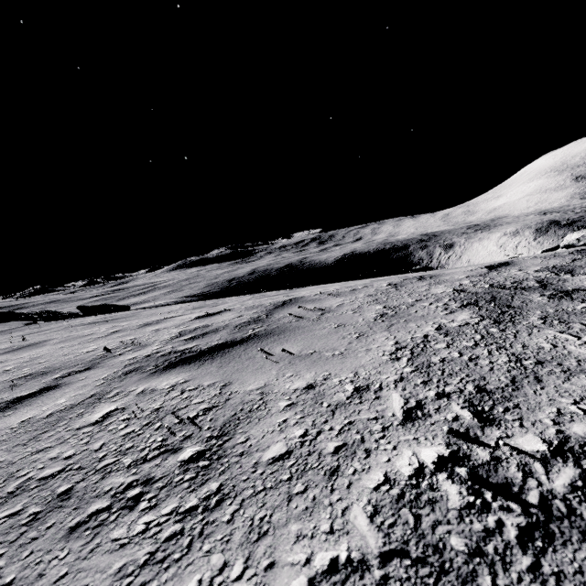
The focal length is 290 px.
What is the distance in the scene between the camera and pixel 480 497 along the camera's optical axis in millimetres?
761

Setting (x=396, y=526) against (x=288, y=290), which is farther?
(x=288, y=290)

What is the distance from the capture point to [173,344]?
2986 millimetres

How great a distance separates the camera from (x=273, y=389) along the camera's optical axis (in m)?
1.58

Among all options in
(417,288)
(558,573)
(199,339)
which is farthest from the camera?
(417,288)

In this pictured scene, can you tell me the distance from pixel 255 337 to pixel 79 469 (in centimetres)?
161

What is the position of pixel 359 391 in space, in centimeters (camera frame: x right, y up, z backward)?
(32, -47, -140)

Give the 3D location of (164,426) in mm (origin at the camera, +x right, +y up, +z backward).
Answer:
(-622, -644, -1416)

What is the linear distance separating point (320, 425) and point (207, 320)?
3.01m

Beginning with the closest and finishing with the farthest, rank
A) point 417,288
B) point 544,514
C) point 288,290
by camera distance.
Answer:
point 544,514 < point 417,288 < point 288,290

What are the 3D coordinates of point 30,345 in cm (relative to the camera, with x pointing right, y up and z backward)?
(-406, -81, -454)

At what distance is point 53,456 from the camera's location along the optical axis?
4.37 feet

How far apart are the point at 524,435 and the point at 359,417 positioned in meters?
0.54

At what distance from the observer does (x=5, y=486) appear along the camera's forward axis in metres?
1.18

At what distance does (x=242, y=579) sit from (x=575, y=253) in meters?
5.13

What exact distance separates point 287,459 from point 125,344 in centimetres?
304

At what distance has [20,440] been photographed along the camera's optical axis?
60.7 inches

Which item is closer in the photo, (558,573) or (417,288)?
(558,573)

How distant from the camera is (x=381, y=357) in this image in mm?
1735

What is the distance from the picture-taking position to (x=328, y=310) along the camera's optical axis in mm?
3199

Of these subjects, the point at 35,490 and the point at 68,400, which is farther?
the point at 68,400

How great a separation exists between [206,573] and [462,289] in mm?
3111

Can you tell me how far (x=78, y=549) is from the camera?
2.72 ft
